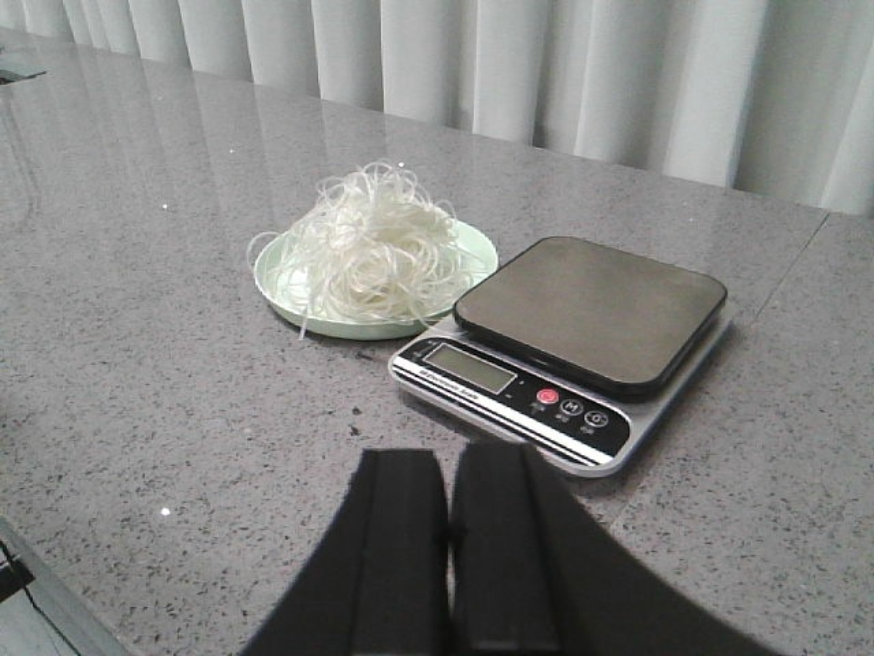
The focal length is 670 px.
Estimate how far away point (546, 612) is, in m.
0.073
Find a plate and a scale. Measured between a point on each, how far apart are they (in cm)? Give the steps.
Plate: at (290, 301), depth ≈ 48.3 cm
Scale: at (571, 349), depth ≈ 39.2 cm
Gap in the image plane ≈ 18.6 cm
Depth gap = 48.3 − 39.2 = 9.1 cm
Total distance = √(gap in the image plane² + depth gap²) = √(18.6² + 9.1²) = 20.7 cm
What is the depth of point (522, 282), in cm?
45.4
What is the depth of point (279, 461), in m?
0.365
